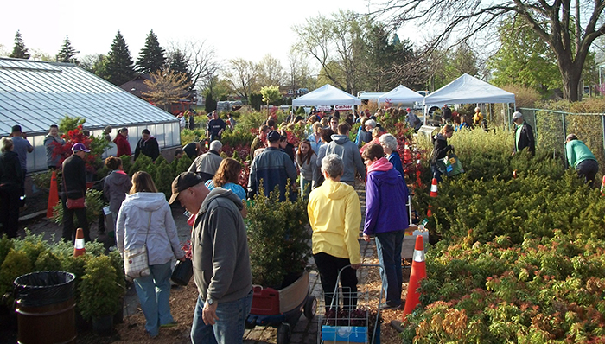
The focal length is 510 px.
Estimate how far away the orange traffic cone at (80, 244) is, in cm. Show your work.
Opposite edges: (81, 228), (78, 256)
Physical size ≈ 32.6 cm
Size in the image = sqrt((81 - 78)^2 + (256 - 228)^2) = 28 px
Distance from the camera = focal length * physical size / size in the image = 510 * 32.6 / 28 = 593.8 cm
